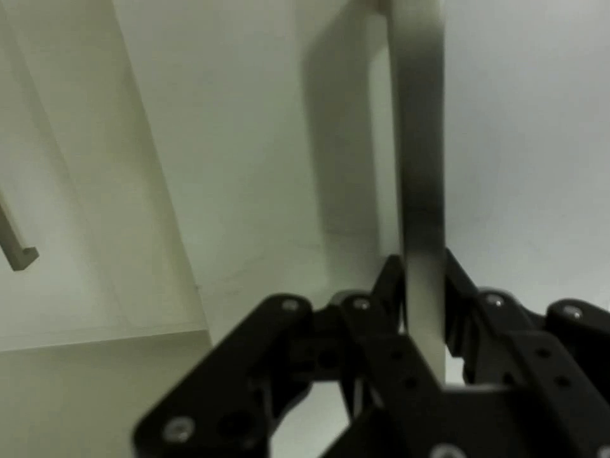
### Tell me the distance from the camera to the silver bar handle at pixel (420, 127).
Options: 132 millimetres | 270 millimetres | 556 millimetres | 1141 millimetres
132 millimetres

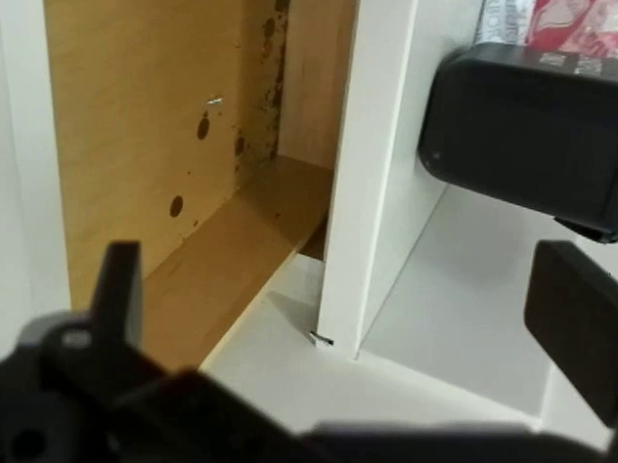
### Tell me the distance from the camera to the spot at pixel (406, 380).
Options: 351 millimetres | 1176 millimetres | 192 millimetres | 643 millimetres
643 millimetres

